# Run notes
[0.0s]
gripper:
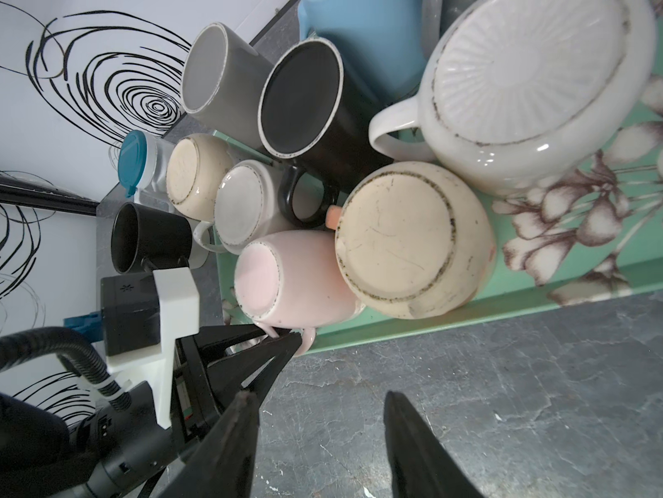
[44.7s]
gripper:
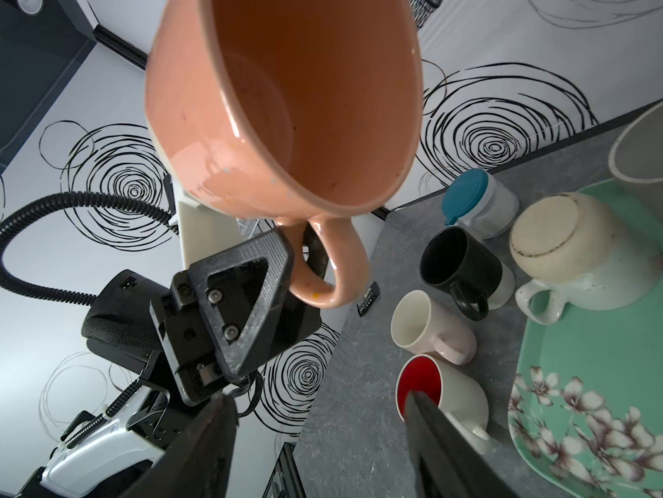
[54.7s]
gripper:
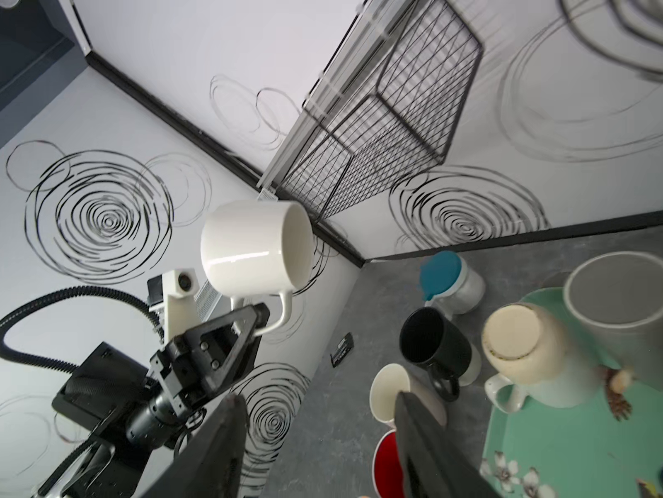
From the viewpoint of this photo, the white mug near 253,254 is 24.5 centimeters away.
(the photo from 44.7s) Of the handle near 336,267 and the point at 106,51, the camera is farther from the point at 106,51.
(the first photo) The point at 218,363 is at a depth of 19.5 centimeters.
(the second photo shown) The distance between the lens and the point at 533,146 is 50.5 centimeters.
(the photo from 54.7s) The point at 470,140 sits 45.2 centimeters from the camera.
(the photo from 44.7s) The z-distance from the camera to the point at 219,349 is 15.3 centimeters.
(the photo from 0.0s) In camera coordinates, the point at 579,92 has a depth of 11.7 centimeters.
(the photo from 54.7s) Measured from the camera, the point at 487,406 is 40.4 centimeters away.
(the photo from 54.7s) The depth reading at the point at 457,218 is 60.9 centimeters.
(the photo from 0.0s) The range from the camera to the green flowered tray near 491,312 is 19.4 centimeters.
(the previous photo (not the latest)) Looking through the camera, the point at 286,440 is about 81.3 centimeters away.
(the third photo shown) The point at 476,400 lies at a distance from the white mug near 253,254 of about 39.2 centimeters.
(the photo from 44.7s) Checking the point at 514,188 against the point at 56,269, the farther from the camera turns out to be the point at 56,269.
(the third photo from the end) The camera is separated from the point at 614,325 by 17.3 centimeters.
